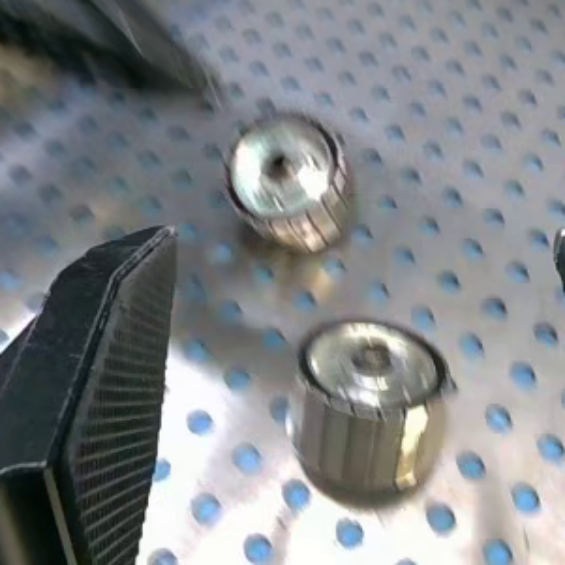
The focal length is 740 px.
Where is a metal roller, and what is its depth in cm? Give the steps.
Pixel: (368, 427)
Edge pixels: (361, 492), (381, 322)
Size in pixels = √((381 − 361)² + (492 − 322)²) = 171 px
Physical size ≈ 4.0 cm
Distance from the camera = focal length × physical size / size in pixels = 740 × 4.0 / 171 = 17.3 cm
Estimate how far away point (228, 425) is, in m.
0.190
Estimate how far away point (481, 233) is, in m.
0.230
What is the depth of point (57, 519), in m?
0.061
